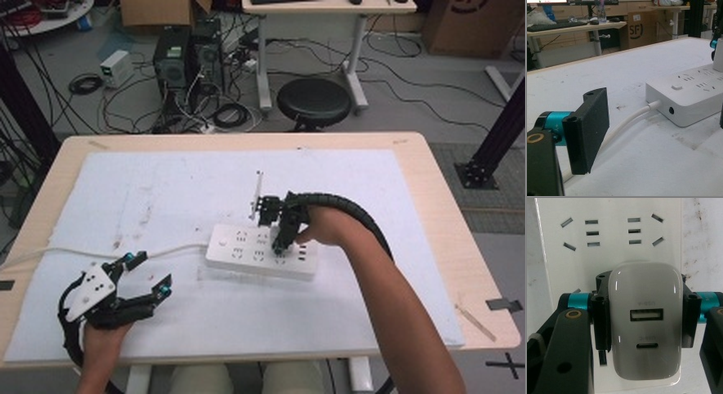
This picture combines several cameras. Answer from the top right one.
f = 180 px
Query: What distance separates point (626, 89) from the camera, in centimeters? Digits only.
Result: 30.4
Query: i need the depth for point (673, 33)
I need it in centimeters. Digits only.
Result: 235.4
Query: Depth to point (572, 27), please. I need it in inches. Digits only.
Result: 57.6
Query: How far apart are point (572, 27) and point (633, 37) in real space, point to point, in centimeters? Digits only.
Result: 142.1
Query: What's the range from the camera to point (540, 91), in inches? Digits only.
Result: 12.8
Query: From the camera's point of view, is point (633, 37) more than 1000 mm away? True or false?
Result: true
